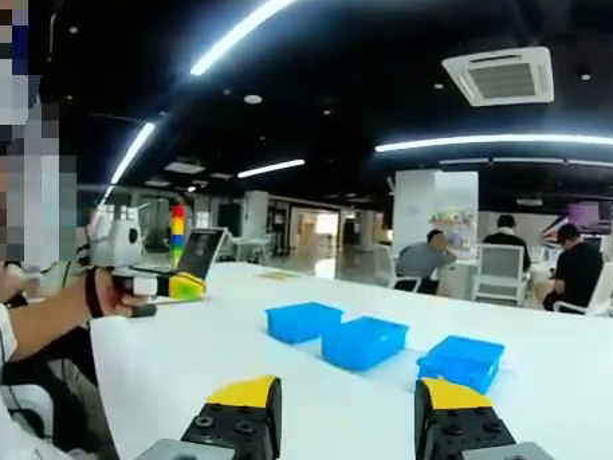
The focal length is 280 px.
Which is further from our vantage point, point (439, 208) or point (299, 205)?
point (299, 205)

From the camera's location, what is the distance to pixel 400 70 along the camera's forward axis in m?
2.389

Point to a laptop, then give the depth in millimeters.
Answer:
(199, 255), 1042 millimeters

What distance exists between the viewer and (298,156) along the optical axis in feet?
16.210

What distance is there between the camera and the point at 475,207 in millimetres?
3582

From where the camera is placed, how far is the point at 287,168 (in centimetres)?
502.0

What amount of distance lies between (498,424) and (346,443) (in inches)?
11.42

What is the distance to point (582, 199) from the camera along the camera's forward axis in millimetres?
3392

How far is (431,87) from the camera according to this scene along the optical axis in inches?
100.69

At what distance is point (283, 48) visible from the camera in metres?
2.316

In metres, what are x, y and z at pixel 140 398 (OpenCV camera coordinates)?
(-0.257, 0.238, 0.310)

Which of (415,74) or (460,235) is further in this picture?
(460,235)

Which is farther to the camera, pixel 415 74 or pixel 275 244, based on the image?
pixel 275 244

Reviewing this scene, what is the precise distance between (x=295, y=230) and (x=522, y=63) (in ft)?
13.309

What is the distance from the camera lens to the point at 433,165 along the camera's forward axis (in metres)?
4.560

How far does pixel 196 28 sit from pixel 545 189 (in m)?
5.871

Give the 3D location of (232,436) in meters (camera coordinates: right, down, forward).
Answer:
(-0.024, 0.058, 0.064)

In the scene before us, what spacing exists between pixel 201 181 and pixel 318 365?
18.071 ft
